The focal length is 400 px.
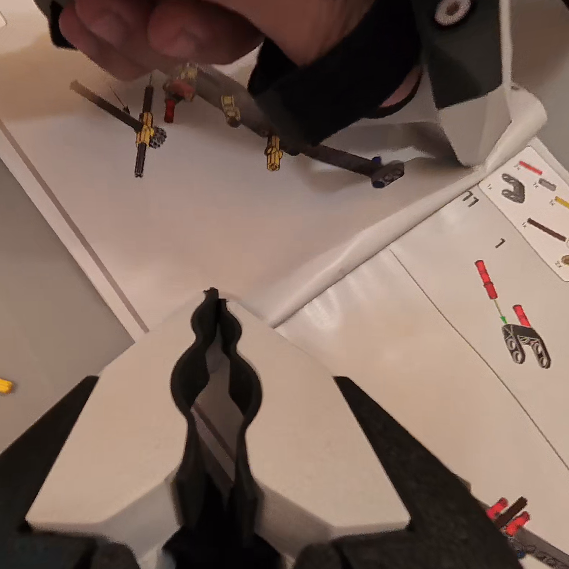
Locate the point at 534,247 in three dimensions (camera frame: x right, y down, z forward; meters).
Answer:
(0.101, -0.012, 0.188)

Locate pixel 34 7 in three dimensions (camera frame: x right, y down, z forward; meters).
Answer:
(-0.106, -0.115, 0.172)

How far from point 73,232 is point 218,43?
0.083 m

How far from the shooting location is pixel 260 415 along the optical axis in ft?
0.268

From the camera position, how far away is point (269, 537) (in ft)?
0.219

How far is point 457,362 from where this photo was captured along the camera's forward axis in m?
0.166

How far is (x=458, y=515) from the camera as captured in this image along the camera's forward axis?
6.6 centimetres

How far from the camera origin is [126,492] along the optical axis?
0.199 ft

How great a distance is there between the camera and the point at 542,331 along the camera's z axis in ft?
0.585

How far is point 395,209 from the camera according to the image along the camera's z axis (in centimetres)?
16.0

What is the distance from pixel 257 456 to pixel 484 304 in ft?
0.447

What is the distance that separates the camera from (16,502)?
0.056 metres

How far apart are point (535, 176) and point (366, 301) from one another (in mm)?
95

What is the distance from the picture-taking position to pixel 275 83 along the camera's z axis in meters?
0.114

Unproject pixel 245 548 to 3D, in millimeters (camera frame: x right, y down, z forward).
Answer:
(-14, 96, 129)
